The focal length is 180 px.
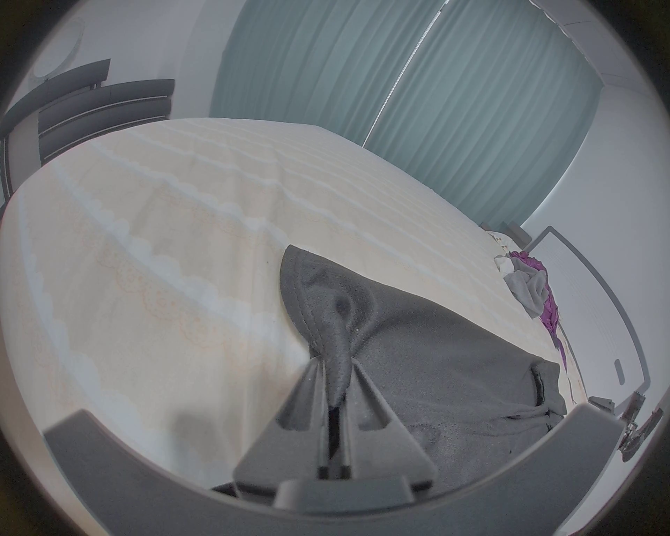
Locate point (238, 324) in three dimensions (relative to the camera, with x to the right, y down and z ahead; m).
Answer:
(-0.053, 0.031, 0.090)

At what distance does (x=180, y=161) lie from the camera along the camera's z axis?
161 mm

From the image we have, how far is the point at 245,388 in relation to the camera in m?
0.071

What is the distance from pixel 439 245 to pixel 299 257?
293 millimetres

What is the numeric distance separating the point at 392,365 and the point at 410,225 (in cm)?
26.2

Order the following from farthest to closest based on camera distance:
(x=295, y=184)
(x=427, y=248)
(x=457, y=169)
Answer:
(x=457, y=169)
(x=427, y=248)
(x=295, y=184)

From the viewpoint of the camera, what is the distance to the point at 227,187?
6.38 inches

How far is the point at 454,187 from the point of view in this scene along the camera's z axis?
1.299m

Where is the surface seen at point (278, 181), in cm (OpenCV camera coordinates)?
(-7.1, -11.0, 21.1)

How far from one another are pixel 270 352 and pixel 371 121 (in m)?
1.631

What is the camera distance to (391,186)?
0.479 meters

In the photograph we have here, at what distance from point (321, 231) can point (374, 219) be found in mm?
111

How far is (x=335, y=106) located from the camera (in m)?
1.133

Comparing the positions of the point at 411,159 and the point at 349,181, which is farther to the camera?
the point at 411,159

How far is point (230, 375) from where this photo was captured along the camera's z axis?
0.072 meters

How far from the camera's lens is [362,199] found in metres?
0.288

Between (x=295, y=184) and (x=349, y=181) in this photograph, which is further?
(x=349, y=181)

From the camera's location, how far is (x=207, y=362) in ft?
0.230

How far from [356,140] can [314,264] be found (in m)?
1.553

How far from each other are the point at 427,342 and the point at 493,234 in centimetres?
157.4

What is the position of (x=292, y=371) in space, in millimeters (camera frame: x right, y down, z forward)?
(-22, 54, 86)

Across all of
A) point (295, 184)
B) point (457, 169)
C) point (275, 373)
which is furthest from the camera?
point (457, 169)

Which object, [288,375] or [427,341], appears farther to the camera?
[427,341]
